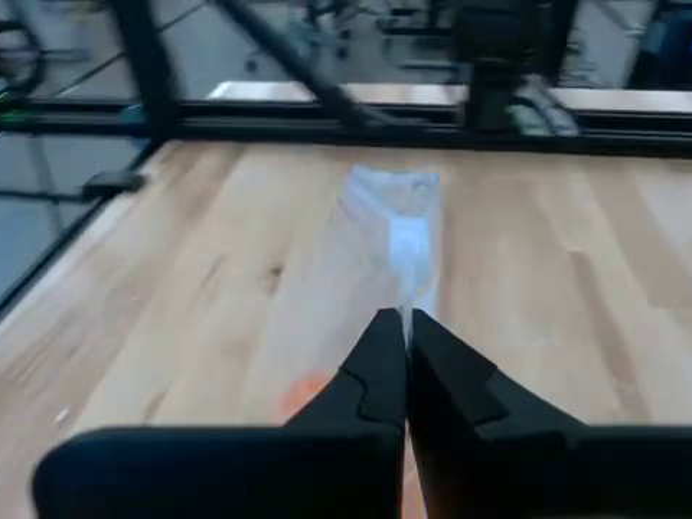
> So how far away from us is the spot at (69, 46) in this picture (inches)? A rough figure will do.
Approximately 124 inches.
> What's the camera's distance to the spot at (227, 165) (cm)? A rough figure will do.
Approximately 48 centimetres.
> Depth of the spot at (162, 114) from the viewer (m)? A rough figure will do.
Approximately 0.52 metres.
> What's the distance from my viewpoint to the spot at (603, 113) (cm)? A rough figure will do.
Approximately 50 centimetres.
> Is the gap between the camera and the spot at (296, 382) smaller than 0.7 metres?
Yes.
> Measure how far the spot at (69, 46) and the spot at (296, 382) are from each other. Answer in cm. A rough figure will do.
Approximately 373 centimetres.
